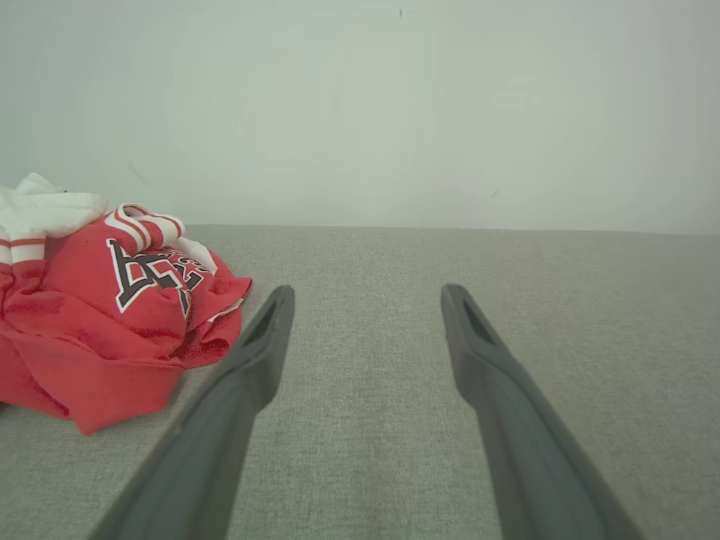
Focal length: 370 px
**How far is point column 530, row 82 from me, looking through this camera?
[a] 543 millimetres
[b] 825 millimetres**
a

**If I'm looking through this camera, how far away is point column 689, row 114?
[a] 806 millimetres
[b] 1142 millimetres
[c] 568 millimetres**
c

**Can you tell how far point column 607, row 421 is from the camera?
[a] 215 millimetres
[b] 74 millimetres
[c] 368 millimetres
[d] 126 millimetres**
a

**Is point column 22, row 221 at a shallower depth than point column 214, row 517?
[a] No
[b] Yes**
a

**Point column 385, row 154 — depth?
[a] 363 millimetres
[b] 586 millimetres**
b

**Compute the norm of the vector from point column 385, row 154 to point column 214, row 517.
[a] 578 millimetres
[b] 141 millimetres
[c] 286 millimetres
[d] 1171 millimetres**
a

